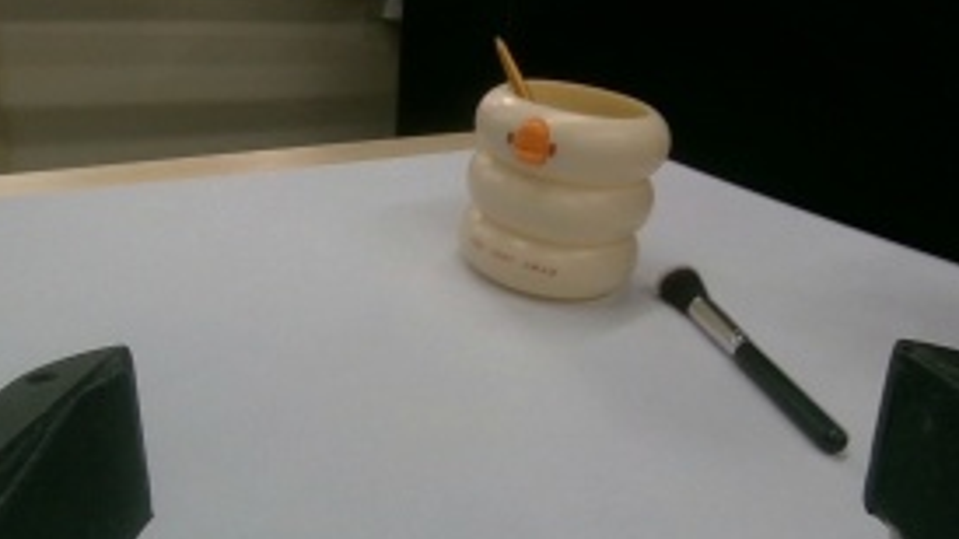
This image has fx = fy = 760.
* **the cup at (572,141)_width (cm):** 10.0
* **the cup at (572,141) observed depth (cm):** 36.3
